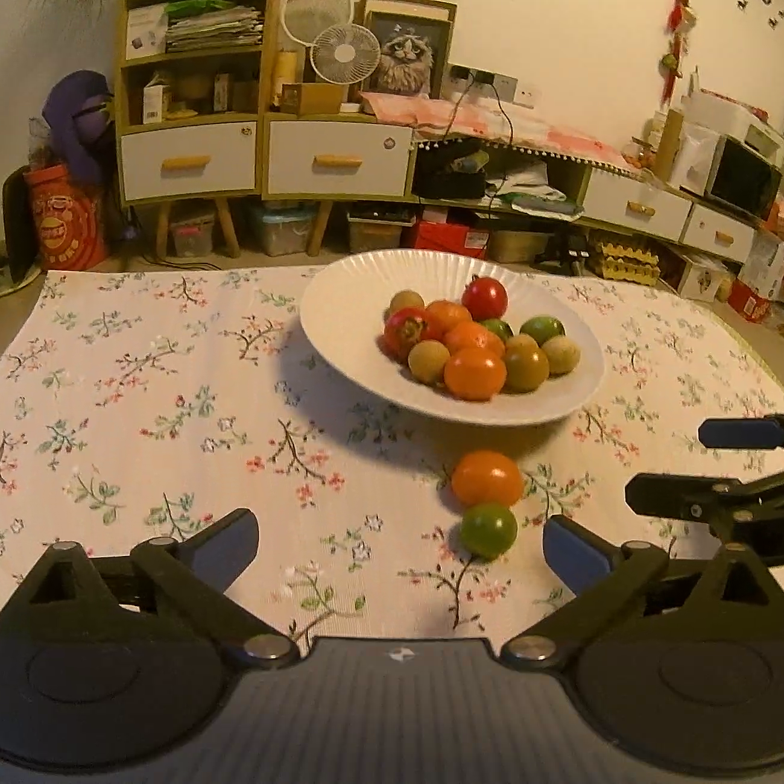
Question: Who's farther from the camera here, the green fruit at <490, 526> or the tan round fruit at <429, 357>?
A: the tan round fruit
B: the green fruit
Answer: A

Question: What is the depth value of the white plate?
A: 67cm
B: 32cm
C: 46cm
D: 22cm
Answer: B

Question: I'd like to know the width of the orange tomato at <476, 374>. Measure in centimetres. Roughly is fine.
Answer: 4cm

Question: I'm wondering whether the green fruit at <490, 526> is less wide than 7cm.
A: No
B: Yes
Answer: B

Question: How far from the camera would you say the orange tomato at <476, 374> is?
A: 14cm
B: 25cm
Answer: B

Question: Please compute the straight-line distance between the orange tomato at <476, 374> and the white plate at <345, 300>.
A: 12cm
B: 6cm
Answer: A

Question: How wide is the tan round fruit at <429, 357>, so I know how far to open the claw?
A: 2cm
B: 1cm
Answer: A

